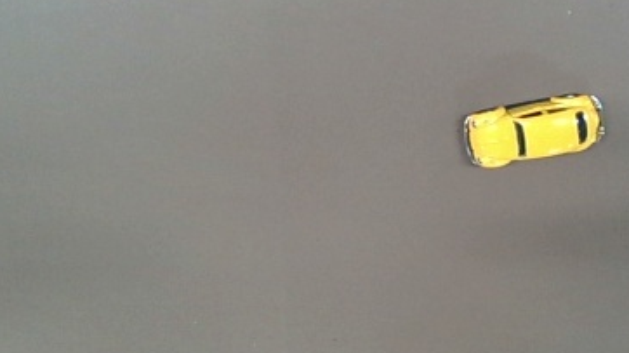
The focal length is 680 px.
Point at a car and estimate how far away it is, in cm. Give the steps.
Location: (532, 131)
Opposite edges: (466, 143), (601, 117)
Span in pixels = sqrt((601 - 466)^2 + (143 - 117)^2) = 137 px
Real span: about 11.1 cm
Depth = focal length * real span / span in pixels = 680 * 11.1 / 137 = 55.1 cm
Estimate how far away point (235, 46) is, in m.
0.560
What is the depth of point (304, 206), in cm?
58.9
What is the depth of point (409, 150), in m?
0.576
